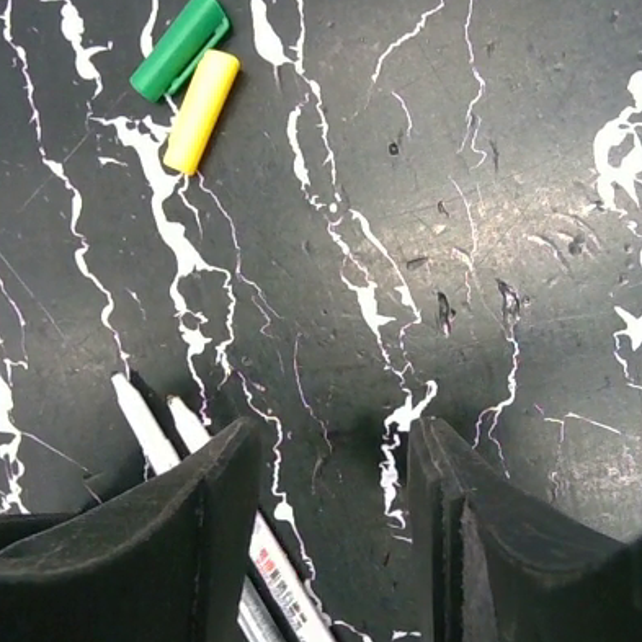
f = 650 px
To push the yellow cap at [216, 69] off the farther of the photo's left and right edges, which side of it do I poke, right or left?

left

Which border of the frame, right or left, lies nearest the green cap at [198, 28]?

left

